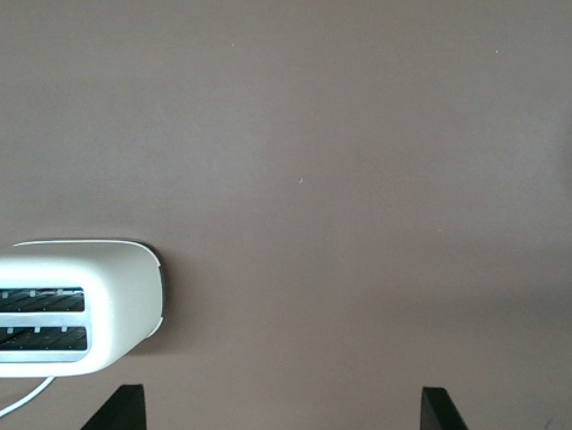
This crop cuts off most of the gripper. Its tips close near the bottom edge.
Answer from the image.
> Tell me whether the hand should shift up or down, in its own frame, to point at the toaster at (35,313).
Down
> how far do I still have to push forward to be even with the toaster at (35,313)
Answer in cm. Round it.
33 cm
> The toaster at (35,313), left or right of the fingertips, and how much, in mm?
Left 284 mm
